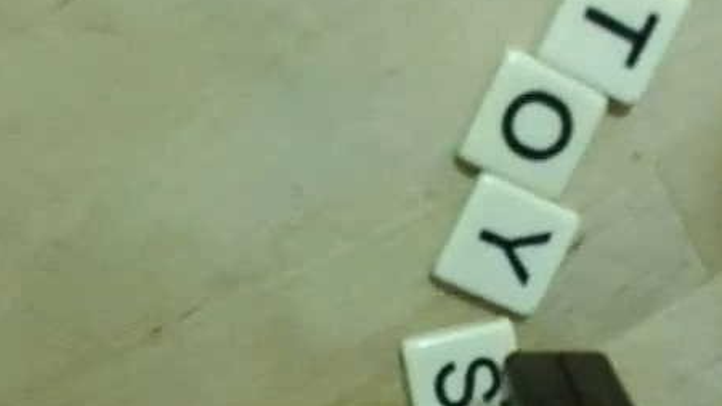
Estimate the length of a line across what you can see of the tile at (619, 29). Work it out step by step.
Physical span ~ 1.8 cm
Opposite edges: (564, 0), (663, 52)
Span in the image = sqrt((663 - 564)**2 + (52 - 0)**2) = 112 px
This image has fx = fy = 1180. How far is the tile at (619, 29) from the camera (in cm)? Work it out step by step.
Distance = focal length * physical span / span in the image = 1180 * 1.8 / 112 = 19.0 cm
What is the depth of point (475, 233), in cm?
18.7
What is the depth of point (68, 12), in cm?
17.2
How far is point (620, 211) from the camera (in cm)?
19.4
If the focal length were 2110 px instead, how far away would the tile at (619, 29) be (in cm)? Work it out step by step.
Distance = focal length * physical span / span in the image = 2110 * 1.8 / 112 = 33.9 cm
